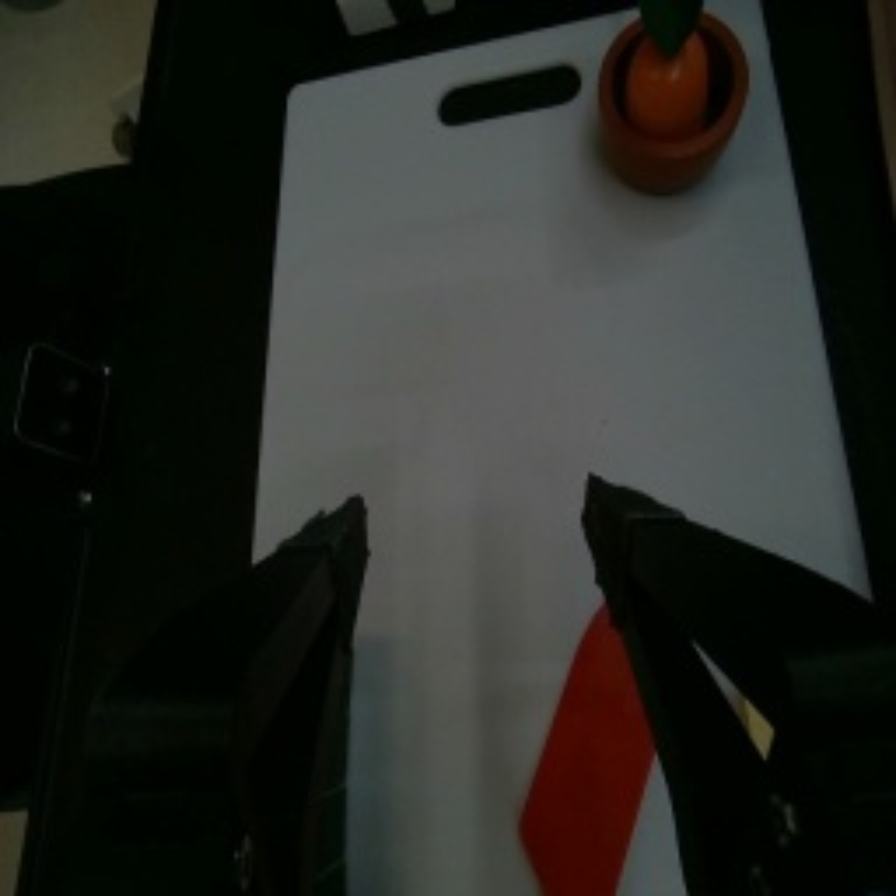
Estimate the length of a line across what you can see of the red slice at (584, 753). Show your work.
Real size ≈ 4.3 cm
Opposite edges: (546, 742), (650, 772)
Size in pixels = √((650 − 546)² + (772 − 742)²) = 108 px
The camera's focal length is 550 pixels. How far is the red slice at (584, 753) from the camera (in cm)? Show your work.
Depth = focal length × real size ÷ size in pixels = 550 × 4.3 ÷ 108 = 21.9 cm
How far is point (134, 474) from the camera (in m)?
0.32
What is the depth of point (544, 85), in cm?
33.0
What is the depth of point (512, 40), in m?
0.34
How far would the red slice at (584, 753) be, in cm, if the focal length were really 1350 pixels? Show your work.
Depth = focal length × real size ÷ size in pixels = 1350 × 4.3 ÷ 108 = 53.8 cm
